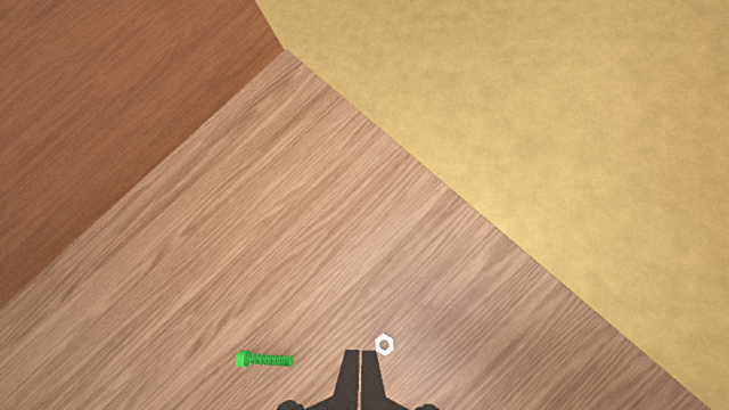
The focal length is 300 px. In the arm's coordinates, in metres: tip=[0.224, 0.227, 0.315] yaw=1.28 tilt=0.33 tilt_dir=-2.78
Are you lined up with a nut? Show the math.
Nut: pixel (378, 344)
Where the gripper would land: (404, 318)
Offset right in the image ≈ -0.029 m
Offset up in the image ≈ -0.029 m
Image right, in the arm's axes = (cos(yaw), sin(yaw)) = (cos(1.28), sin(1.28)) = (0.287, 0.958)
Image up, in the arm's axes = (-sin(yaw), cos(yaw)) = (-0.958, 0.287)
Move = offset right × image right + offset up × image up = -0.029 × (0.287, 0.958) + (-0.029) × (-0.958, 0.287) = (0.019, -0.036) m
New position = tip + move = (0.224, 0.227) + (0.019, -0.036) = (0.243, 0.191) m
Length of the move = √(0.019² + (-0.036)²) = 0.041 m
Lined up (within 0.02 m)? 0.041 ≥ 0.02, so no
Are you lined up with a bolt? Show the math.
Bolt: pixel (262, 359)
Where the gripper would land: (404, 318)
Offset right in the image ≈ -0.172 m
Offset up in the image ≈ -0.053 m
Image right, in the arm's axes = (cos(yaw), sin(yaw)) = (cos(1.28), sin(1.28)) = (0.287, 0.958)
Image up, in the arm's axes = (-sin(yaw), cos(yaw)) = (-0.958, 0.287)
Move = offset right × image right + offset up × image up = -0.172 × (0.287, 0.958) + (-0.053) × (-0.958, 0.287) = (0.001, -0.180) m
New position = tip + move = (0.224, 0.227) + (0.001, -0.180) = (0.225, 0.047) m
Length of the move = √(0.001² + (-0.180)²) = 0.180 m
Lined up (within 0.02 m)? 0.180 ≥ 0.02, so no
